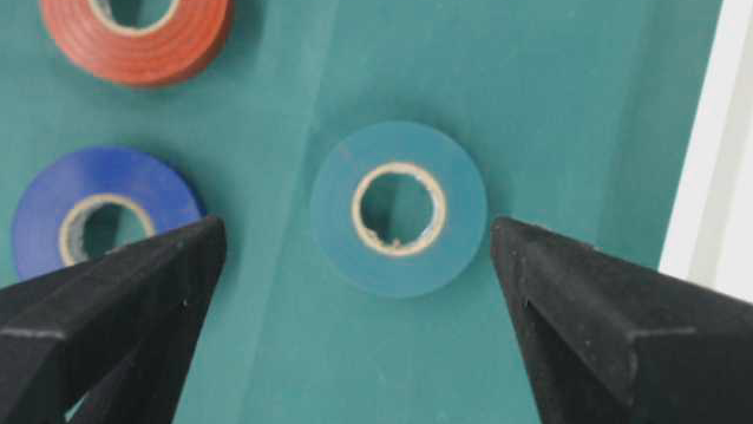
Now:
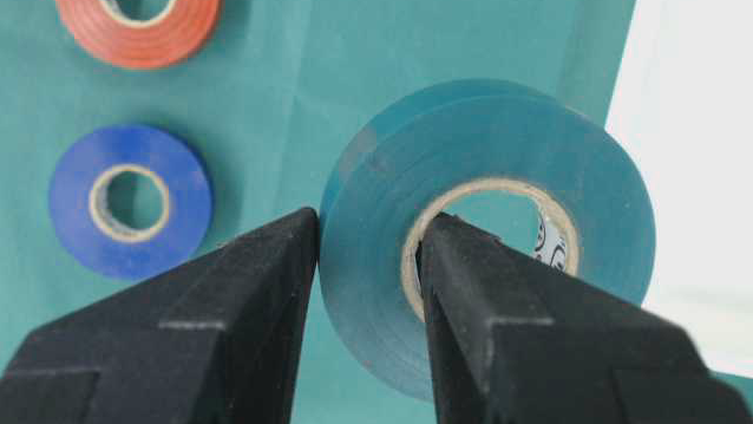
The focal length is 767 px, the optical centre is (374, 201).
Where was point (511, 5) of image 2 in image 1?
[565, 30]
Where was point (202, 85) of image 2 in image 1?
[203, 108]
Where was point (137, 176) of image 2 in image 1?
[120, 211]
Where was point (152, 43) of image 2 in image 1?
[147, 54]
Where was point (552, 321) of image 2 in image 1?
on the gripper
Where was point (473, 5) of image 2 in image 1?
[521, 29]
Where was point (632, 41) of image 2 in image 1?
[713, 68]
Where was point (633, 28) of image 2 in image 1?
[714, 53]
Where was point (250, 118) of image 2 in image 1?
[257, 149]
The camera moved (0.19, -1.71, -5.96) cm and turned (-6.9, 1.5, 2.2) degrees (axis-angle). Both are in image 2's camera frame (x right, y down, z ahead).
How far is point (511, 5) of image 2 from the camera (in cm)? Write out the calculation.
Same point in image 1: (565, 30)
Lens distortion: small
Corrected for the turn = (565, 30) rotated by (6.9, -1.5, -2.2) degrees = (542, -76)
Disparity in y = -76 - 5 = -81 px
Pixels from centre = -76 - 201 = -277 px
Depth = (focal length × move down - pixels from centre × move ahead) / disparity = (767 × (-1.71) - (-277) × (-5.96)) / (-81) = (-1311.57 - 1650.92) / (-81) = -2962.49 / (-81) = 36.6 cm
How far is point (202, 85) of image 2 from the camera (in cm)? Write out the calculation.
Same point in image 1: (203, 108)
Lens distortion: small
Corrected for the turn = (203, 108) rotated by (6.9, -1.5, -2.2) degrees = (172, 19)
Disparity in y = 19 - 85 = -66 px
Pixels from centre = 19 - 201 = -182 px
Depth = (focal length × move down - pixels from centre × move ahead) / disparity = (767 × (-1.71) - (-182) × (-5.96)) / (-66) = (-1311.57 - 1084.72) / (-66) = -2396.29 / (-66) = 36.3 cm
